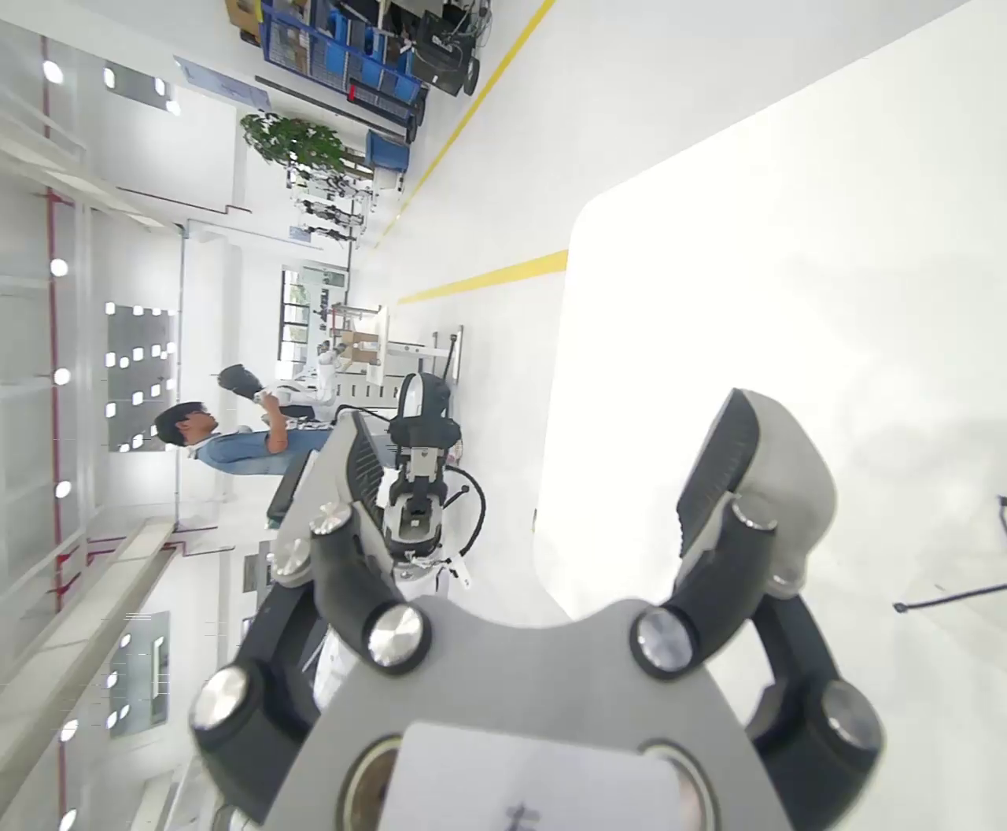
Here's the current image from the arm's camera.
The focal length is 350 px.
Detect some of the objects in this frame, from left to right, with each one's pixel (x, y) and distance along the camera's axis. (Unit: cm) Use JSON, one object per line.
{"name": "green potted plant", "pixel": [284, 141], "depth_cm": 443.3}
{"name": "cardboard box", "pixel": [291, 42], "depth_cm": 373.6}
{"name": "blue metal cart", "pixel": [312, 40], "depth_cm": 373.3}
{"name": "cardboard box", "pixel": [362, 347], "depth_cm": 266.5}
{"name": "blue bin", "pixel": [381, 152], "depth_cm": 476.2}
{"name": "white workbench", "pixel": [836, 253], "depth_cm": 25.8}

